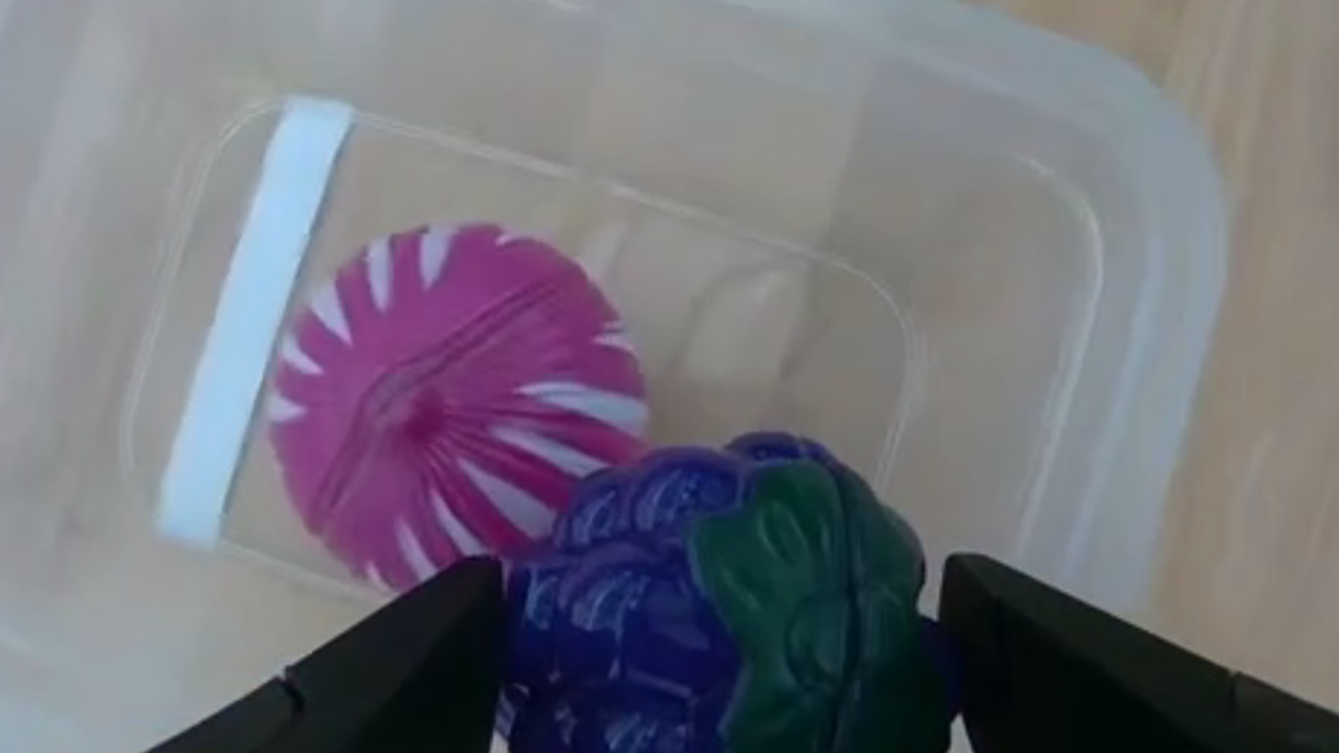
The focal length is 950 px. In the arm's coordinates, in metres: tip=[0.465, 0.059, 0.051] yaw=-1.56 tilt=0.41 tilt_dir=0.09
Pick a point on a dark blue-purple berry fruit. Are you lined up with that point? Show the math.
Dark blue-purple berry fruit: pixel (736, 666)
Spot straight below the gripper: (733, 605)
Error right in the image ≈ -0.001 m
Error up in the image ≈ -0.004 m
Image right, in the arm's axes = (cos(yaw), sin(yaw)) = (cos(-1.56), sin(-1.56)) = (0.011, -1.000)
Image up, in the arm's axes = (-sin(yaw), cos(yaw)) = (1.000, 0.011)
Move = error right × image right + error up × image up = -0.001 × (0.011, -1.000) + (-0.004) × (1.000, 0.011) = (-0.004, 0.001) m
New position = tip + move = (0.465, 0.059) + (-0.004, 0.001) = (0.461, 0.060) m
Distance to move = √((-0.004)² + 0.001²) = 0.004 m
Lined up (within 0.02 m)? 0.004 < 0.02, so yes
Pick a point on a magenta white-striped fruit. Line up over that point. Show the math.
Magenta white-striped fruit: pixel (450, 404)
Spot straight below the gripper: (733, 605)
Error right in the image ≈ -0.038 m
Error up in the image ≈ 0.024 m
Image right, in the arm's axes = (cos(yaw), sin(yaw)) = (cos(-1.56), sin(-1.56)) = (0.011, -1.000)
Image up, in the arm's axes = (-sin(yaw), cos(yaw)) = (1.000, 0.011)
Move = error right × image right + error up × image up = -0.038 × (0.011, -1.000) + 0.024 × (1.000, 0.011) = (0.024, 0.038) m
New position = tip + move = (0.465, 0.059) + (0.024, 0.038) = (0.489, 0.097) m
Distance to move = √(0.024² + 0.038²) = 0.045 m
Already lined up (within 0.02 m)? 0.045 ≥ 0.02, so no
